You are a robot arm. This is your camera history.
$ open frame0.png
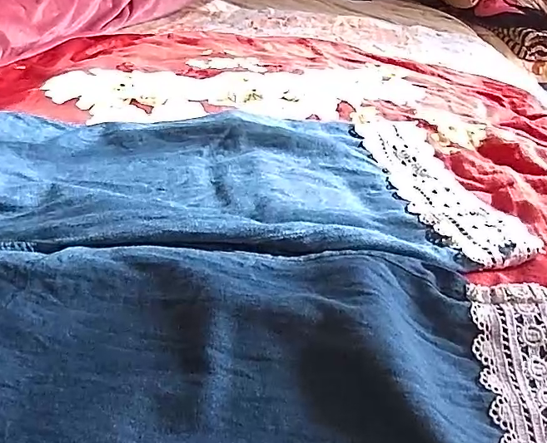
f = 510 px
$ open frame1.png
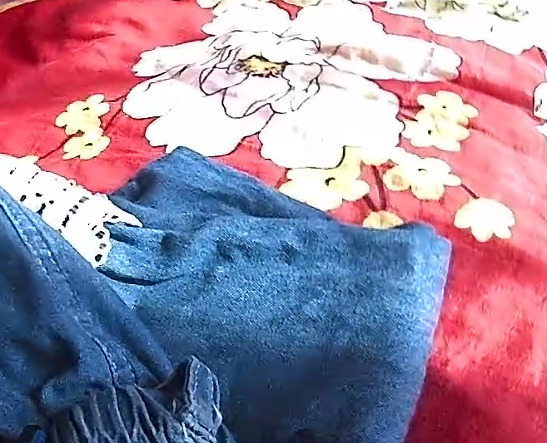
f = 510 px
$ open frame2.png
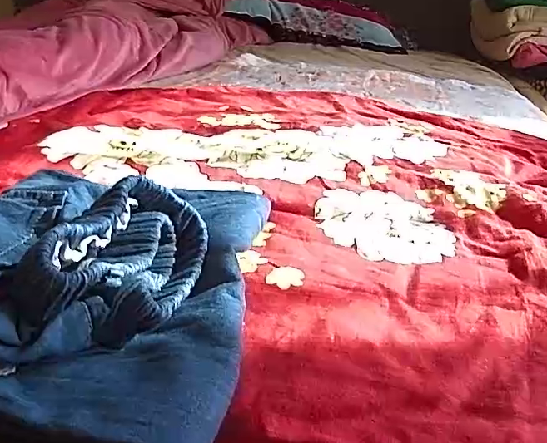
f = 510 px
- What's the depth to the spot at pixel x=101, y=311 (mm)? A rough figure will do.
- About 213 mm from the camera.
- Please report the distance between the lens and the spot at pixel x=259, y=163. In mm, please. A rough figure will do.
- 449 mm, roughly.
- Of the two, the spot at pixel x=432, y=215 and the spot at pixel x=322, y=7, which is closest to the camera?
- Should be the spot at pixel x=432, y=215.
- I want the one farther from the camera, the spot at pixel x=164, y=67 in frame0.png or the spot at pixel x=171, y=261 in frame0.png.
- That's the spot at pixel x=164, y=67 in frame0.png.
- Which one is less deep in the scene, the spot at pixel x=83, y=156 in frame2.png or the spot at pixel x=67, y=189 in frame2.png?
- The spot at pixel x=67, y=189 in frame2.png is the nearer one.
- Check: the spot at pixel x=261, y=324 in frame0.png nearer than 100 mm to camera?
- No
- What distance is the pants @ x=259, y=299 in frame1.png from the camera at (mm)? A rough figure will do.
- It's roughly 138 mm from the lens.
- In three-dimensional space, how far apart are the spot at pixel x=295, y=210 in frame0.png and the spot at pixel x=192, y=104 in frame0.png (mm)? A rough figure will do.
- Best guess: 191 mm.
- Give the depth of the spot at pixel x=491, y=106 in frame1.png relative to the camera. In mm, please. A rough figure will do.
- Roughly 223 mm.
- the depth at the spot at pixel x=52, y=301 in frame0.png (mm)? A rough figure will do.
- Looks like 227 mm.
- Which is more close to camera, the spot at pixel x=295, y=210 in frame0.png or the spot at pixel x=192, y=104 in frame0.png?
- The spot at pixel x=295, y=210 in frame0.png, it seems.
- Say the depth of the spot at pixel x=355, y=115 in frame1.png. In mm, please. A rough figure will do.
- Depth: 222 mm.
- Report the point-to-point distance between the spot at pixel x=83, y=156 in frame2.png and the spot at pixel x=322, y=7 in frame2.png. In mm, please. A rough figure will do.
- Around 1480 mm, point to point.
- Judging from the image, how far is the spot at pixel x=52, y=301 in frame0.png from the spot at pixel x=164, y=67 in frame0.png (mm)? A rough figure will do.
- I get 433 mm.
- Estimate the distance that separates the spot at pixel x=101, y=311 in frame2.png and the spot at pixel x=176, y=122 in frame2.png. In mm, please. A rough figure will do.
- About 413 mm apart.
